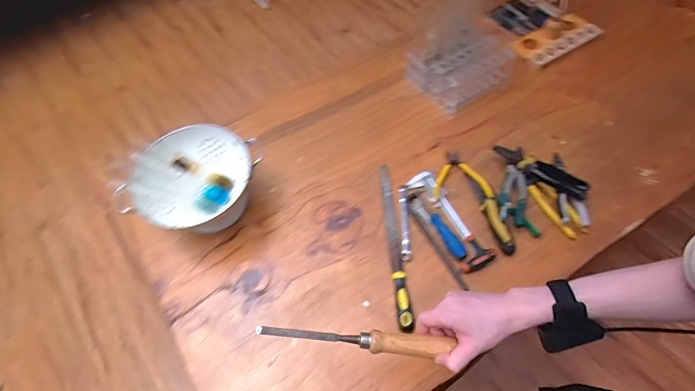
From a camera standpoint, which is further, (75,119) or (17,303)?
(75,119)

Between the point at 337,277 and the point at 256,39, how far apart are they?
1.683 meters

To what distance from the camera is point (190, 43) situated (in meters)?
2.114

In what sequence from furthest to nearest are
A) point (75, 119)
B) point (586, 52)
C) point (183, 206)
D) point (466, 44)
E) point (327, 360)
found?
point (75, 119) > point (586, 52) > point (466, 44) > point (183, 206) > point (327, 360)

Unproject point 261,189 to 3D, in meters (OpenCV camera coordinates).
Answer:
(-0.180, -0.014, 0.804)

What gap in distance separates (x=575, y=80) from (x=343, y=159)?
592 millimetres

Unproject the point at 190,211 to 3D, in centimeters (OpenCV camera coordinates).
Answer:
(-29.9, 3.0, 72.9)

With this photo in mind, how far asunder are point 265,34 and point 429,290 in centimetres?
181.5

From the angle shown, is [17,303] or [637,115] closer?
[637,115]

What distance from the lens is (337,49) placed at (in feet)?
6.632

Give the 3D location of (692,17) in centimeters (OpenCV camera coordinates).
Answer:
(84.9, -43.7, 94.1)

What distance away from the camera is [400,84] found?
0.921 meters

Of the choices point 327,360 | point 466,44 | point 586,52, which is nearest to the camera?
point 327,360

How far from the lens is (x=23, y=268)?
5.098ft

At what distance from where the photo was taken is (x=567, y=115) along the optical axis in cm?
87.3

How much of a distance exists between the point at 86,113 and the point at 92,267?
85.1 cm

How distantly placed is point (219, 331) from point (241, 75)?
155.5 centimetres

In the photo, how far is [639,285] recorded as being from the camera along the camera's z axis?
429mm

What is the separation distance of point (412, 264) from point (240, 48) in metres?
1.673

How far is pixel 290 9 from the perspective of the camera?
2.138 m

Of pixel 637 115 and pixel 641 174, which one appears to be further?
pixel 637 115

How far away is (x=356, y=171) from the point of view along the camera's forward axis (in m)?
0.836

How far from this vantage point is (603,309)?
1.450ft
